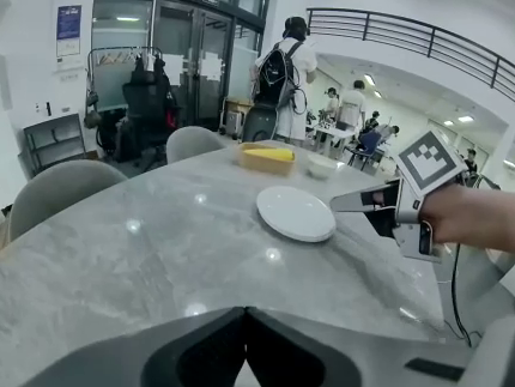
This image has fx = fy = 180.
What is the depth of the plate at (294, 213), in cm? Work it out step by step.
Real span ≈ 16.2 cm
Edges: (258, 198), (334, 229)
Span in the image = √((334 − 258)² + (229 − 198)²) = 82 px
Depth = focal length × real span / span in the image = 180 × 16.2 / 82 = 35.6 cm
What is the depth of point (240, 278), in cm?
22.8
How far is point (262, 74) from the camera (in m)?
1.23
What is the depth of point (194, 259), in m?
0.24
